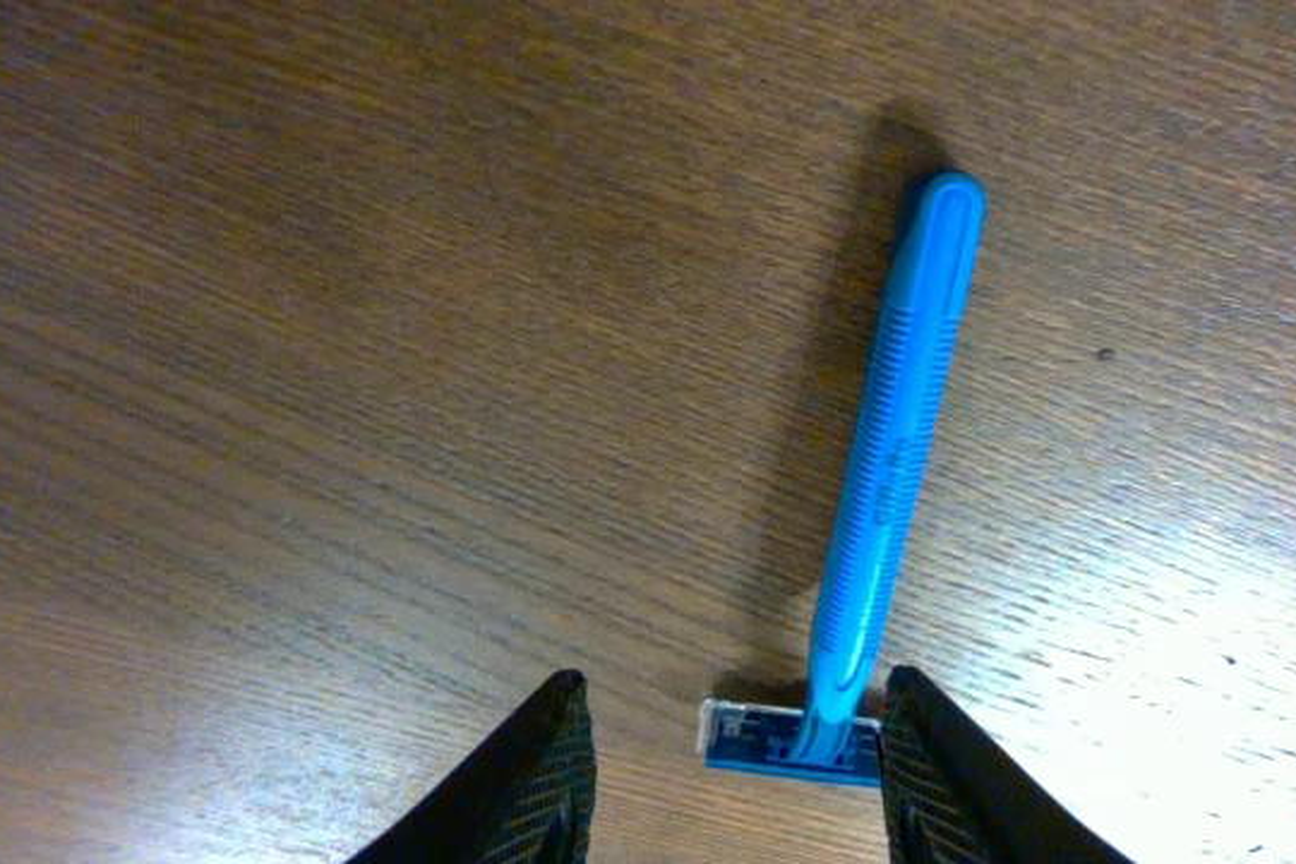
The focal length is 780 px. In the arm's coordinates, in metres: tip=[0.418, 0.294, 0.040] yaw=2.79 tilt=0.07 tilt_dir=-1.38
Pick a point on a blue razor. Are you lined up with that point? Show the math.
Blue razor: pixel (819, 742)
Going straight down, the gripper lands at: (747, 516)
Gap right in the image ~ 0.015 m
Gap up in the image ~ -0.044 m
Image right, in the arm's axes = (cos(yaw), sin(yaw)) = (cos(2.79), sin(2.79)) = (-0.939, 0.344)
Image up, in the arm's axes = (-sin(yaw), cos(yaw)) = (-0.344, -0.939)
Move = gap right * image right + gap up * image up = 0.015 * (-0.939, 0.344) + (-0.044) * (-0.344, -0.939) = (0.001, 0.046) m
New position = tip + move = (0.418, 0.294) + (0.001, 0.046) = (0.419, 0.340) m
Length of the move = sqrt(0.001**2 + 0.046**2) = 0.046 m
Lined up (within 0.02 m)? 0.046 >= 0.02, so no
